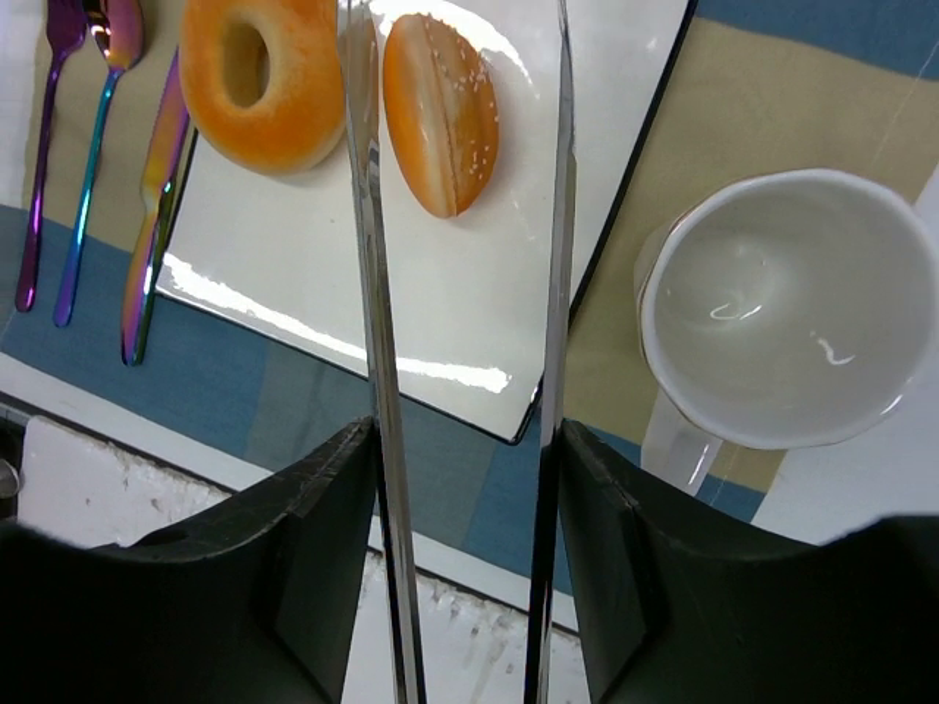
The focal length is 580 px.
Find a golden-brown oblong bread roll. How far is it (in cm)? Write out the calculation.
Position in the image: (442, 110)
Endpoints: (388, 122), (497, 104)
Size in pixels = √((497 − 388)² + (122 − 104)²) = 110 px
Physical size ≈ 4.6 cm
Depth = focal length × physical size ÷ size in pixels = 580 × 4.6 ÷ 110 = 24.3 cm
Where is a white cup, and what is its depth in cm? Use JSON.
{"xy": [787, 297], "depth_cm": 26.1}
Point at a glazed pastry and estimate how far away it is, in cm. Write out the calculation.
Position in the image: (275, 128)
Endpoints: (182, 87), (342, 87)
Size in pixels = 342 − 182 = 160 px
Physical size ≈ 7.3 cm
Depth = focal length × physical size ÷ size in pixels = 580 × 7.3 ÷ 160 = 26.5 cm
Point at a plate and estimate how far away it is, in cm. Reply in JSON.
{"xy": [261, 255], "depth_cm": 30.7}
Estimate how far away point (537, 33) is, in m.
0.255
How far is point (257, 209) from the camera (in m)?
0.302
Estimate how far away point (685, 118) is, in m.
0.256
